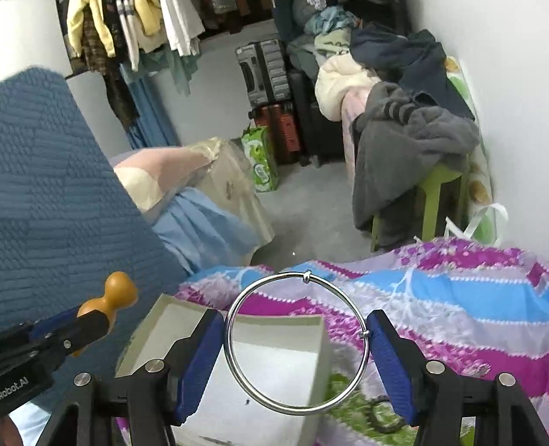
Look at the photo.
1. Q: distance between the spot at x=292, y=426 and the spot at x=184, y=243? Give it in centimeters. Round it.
approximately 38 centimeters
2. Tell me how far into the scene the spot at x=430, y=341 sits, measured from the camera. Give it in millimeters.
approximately 290 millimeters
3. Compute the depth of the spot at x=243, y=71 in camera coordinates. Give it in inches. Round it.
approximately 53 inches
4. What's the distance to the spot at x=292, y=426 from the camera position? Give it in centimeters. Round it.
approximately 26 centimeters
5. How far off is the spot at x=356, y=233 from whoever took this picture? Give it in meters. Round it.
approximately 1.09 meters
